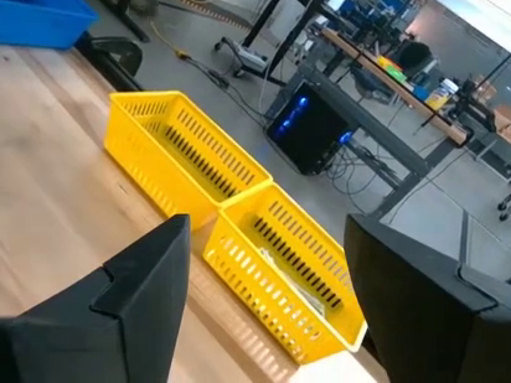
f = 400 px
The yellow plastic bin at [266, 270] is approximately 5.9 inches in width.
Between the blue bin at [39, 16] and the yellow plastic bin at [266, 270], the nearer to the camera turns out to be the yellow plastic bin.
